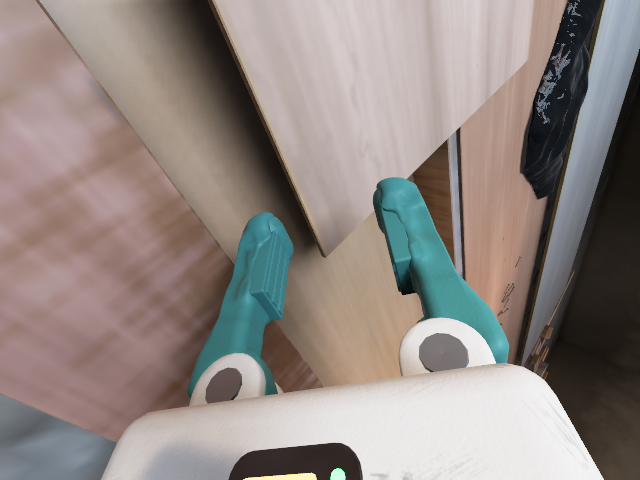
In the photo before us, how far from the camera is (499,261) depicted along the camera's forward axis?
42.5cm

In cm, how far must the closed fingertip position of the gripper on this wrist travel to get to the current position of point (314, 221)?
3.3

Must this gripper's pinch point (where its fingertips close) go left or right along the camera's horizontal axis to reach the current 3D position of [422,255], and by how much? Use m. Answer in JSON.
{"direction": "right", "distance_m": 0.024}

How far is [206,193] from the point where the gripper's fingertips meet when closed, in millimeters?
76

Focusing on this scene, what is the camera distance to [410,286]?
0.300 ft

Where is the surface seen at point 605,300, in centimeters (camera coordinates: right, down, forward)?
(221.7, 47.0, 234.6)

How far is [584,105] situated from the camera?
41.2 cm

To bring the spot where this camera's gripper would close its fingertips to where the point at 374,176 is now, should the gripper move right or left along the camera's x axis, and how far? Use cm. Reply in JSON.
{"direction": "right", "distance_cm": 2.8}

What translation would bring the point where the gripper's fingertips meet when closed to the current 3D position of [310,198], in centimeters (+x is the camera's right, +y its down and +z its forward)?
(-0.9, -1.2, 2.6)

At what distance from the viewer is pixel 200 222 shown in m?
0.12

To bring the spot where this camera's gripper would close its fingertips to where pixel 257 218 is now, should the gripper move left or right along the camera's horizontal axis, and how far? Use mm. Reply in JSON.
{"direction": "left", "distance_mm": 28}

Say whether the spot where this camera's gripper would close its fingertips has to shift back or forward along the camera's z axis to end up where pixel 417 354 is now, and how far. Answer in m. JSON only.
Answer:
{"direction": "back", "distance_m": 0.060}

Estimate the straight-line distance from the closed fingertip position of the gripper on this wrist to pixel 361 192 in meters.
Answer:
0.06

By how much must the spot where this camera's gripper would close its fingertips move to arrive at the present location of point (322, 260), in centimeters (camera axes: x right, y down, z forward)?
(-0.2, 2.4, 11.5)

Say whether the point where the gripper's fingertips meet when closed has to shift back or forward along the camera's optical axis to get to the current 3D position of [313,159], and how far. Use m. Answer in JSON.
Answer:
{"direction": "forward", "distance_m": 0.020}

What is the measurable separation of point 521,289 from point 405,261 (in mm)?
633

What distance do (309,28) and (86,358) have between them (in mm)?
151

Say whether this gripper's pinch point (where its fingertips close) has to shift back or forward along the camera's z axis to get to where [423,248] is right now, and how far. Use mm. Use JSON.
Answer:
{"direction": "back", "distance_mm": 38}

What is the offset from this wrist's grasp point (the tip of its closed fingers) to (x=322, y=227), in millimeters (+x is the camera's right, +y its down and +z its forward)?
(-3, 1, 37)

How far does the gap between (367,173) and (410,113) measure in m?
0.05
